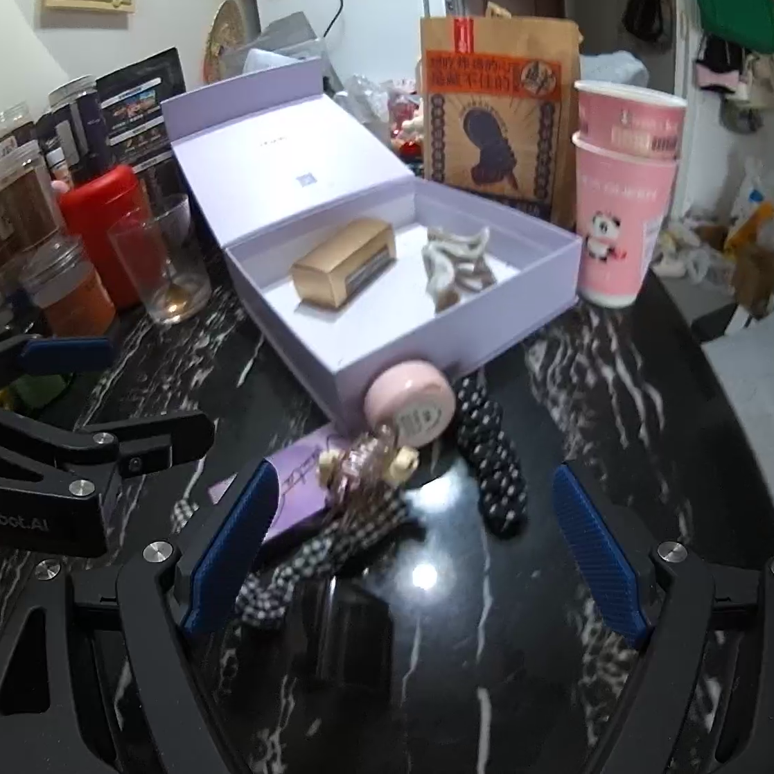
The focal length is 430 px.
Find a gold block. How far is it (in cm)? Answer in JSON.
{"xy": [345, 269], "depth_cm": 34.9}
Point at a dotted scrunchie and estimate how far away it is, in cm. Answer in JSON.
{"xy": [494, 470], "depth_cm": 20.3}
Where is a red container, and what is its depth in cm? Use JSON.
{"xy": [109, 234], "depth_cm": 30.5}
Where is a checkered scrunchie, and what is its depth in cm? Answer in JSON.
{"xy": [314, 553], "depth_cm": 17.5}
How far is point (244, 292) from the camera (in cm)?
34.7
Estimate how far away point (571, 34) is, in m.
0.276
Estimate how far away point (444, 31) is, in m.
0.323
